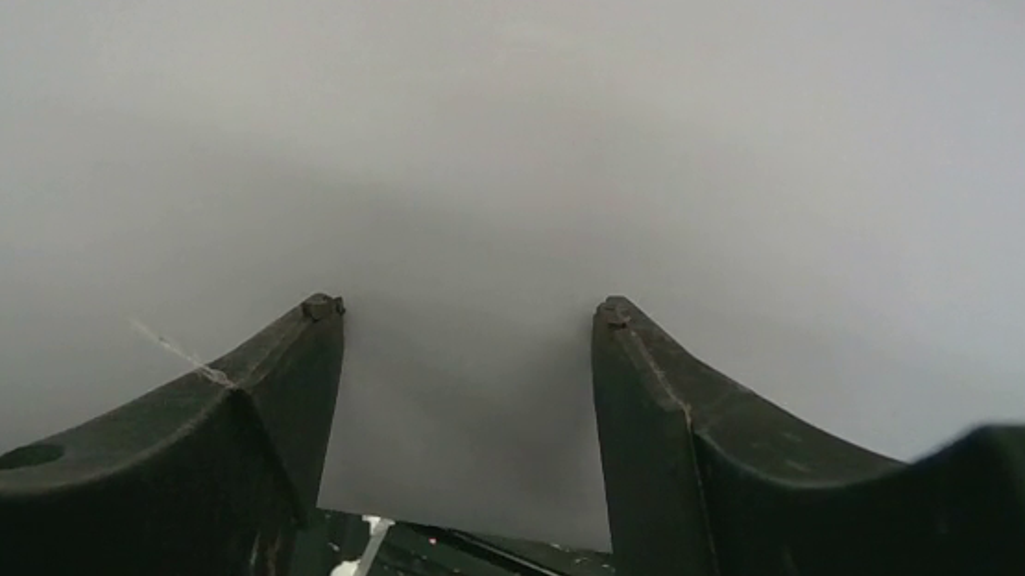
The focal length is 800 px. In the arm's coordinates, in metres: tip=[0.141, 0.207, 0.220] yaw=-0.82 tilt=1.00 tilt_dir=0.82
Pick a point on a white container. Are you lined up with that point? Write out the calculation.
White container: at (412, 41)
Going straight down, the gripper lands at: (468, 315)
Gap right in the image ≈ -0.008 m
Gap up in the image ≈ 0.051 m
Image right, in the arm's axes = (cos(yaw), sin(yaw)) = (cos(-0.82), sin(-0.82)) = (0.682, -0.731)
Image up, in the arm's axes = (-sin(yaw), cos(yaw)) = (0.731, 0.682)
Move = gap right * image right + gap up * image up = -0.008 * (0.682, -0.731) + 0.051 * (0.731, 0.682) = (0.032, 0.041) m
Goal = tip + move = (0.141, 0.207) + (0.032, 0.041) = (0.173, 0.248) m
Length of the move = sqrt(0.032^2 + 0.041^2) = 0.052 m
Lined up (within 0.02 m)? 0.052 >= 0.02, so no
